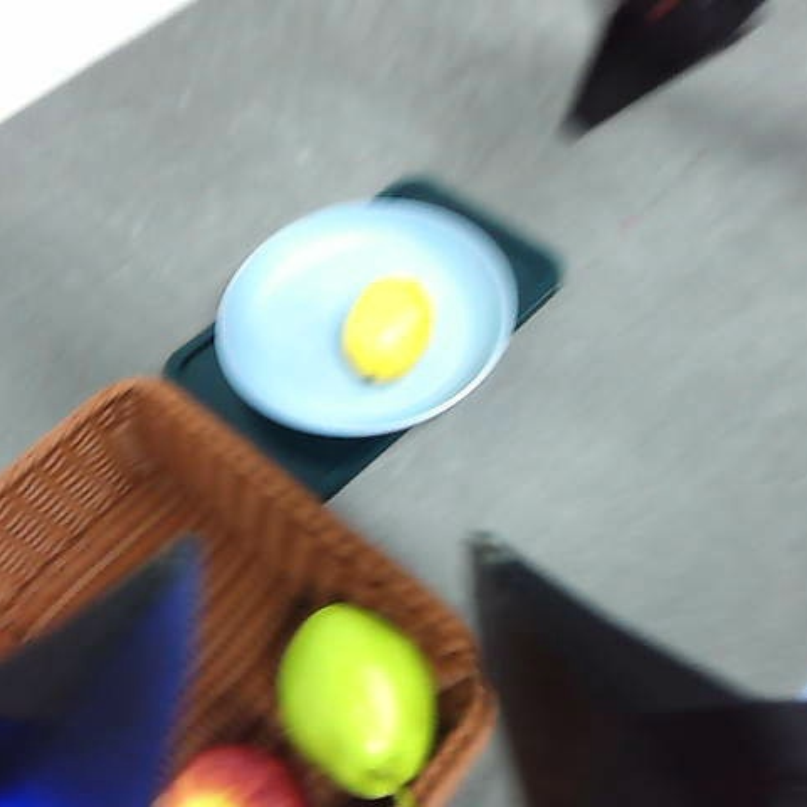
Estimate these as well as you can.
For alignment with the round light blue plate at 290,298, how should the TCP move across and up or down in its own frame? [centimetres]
3.2 centimetres to the left, then 5.2 centimetres down
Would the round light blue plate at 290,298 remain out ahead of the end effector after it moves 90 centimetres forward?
no
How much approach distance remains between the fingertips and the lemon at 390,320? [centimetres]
approx. 36.2 centimetres
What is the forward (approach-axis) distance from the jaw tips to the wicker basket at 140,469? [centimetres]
approx. 33.5 centimetres
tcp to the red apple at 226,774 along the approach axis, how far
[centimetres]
approx. 13.9 centimetres
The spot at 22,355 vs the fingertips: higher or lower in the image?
higher
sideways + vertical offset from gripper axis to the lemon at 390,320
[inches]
1.4 inches to the right, then 1.9 inches down
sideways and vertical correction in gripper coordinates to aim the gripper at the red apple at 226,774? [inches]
1.8 inches to the left, then 7.6 inches down
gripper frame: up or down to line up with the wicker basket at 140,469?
down
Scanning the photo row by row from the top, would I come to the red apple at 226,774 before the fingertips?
no
